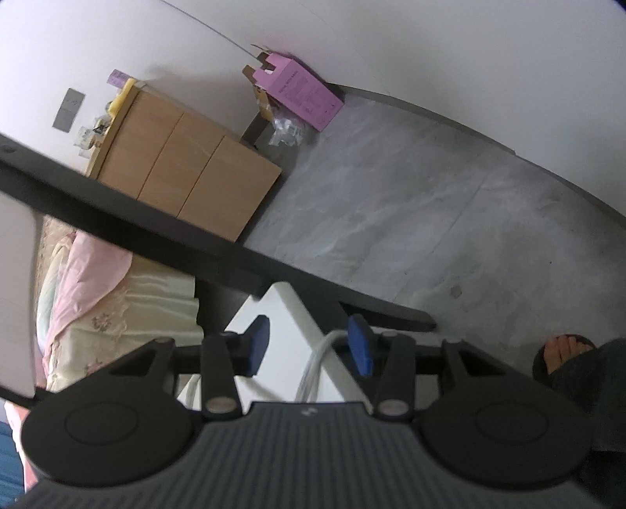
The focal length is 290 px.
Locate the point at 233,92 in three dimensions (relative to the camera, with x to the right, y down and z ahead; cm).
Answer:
(-31.6, -68.5, 108.8)

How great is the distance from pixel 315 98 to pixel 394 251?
1.821 feet

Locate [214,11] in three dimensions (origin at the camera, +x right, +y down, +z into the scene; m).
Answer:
(-0.293, -0.759, 0.648)

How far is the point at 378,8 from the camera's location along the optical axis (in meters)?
0.30

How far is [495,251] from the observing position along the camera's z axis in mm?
461

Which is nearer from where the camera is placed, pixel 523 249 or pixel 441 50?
pixel 441 50

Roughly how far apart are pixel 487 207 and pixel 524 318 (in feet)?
0.74

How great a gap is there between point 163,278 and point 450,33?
3.145 ft

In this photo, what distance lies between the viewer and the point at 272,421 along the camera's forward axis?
52 millimetres

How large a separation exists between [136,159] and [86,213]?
67.4cm

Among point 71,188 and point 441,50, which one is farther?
point 441,50

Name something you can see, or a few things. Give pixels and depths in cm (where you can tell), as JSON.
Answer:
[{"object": "lace", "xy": [317, 368]}, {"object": "grey floor", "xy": [430, 196], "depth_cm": 59.1}]

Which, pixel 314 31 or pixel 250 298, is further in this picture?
pixel 314 31

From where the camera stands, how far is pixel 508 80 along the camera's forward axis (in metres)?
0.24

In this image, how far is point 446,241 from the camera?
540 millimetres

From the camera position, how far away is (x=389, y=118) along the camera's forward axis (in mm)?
735

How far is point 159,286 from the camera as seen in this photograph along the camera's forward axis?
0.83m

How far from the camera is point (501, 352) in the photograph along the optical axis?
0.40 metres
